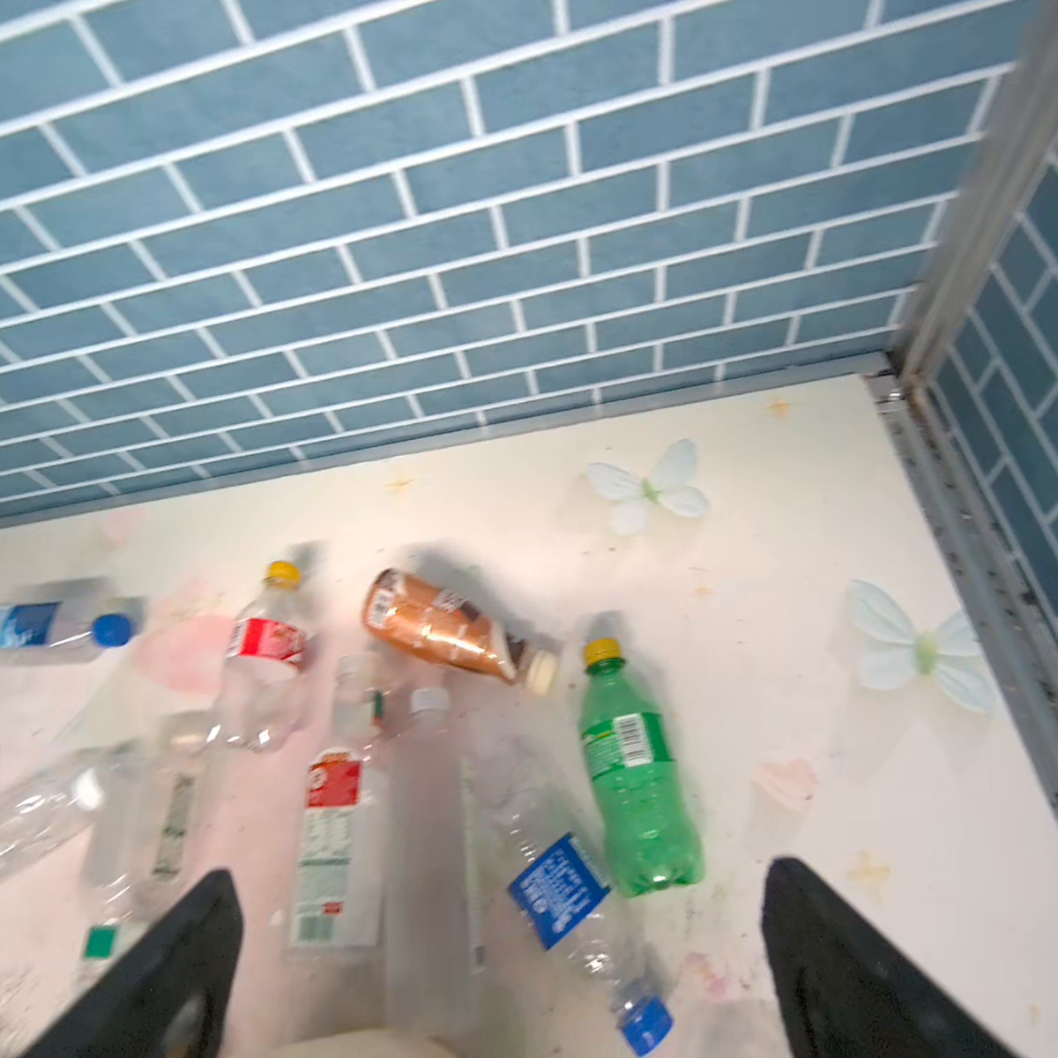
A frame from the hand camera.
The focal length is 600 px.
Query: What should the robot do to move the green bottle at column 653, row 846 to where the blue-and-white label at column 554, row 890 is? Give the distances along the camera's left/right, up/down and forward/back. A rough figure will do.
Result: Left 6 centimetres; down 2 centimetres; back 1 centimetre.
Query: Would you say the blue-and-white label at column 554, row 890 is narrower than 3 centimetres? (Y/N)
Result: N.
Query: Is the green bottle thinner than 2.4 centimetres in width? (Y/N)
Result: N.
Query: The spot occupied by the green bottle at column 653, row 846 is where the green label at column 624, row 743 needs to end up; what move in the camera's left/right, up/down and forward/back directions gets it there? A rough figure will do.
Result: Right 1 centimetre; down 5 centimetres; back 2 centimetres.
